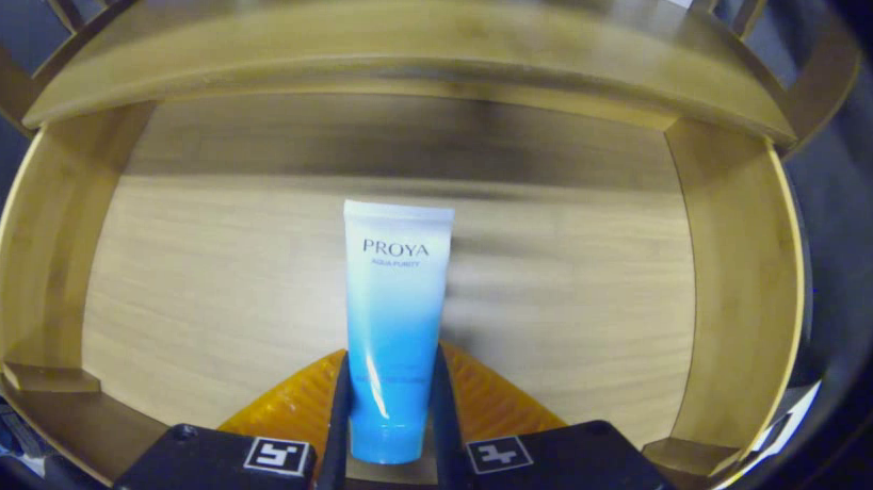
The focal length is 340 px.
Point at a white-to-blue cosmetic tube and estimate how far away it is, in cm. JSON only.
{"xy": [395, 307], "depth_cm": 12.2}
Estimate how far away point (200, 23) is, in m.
0.145
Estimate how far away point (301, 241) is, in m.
0.205
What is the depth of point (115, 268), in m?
0.197
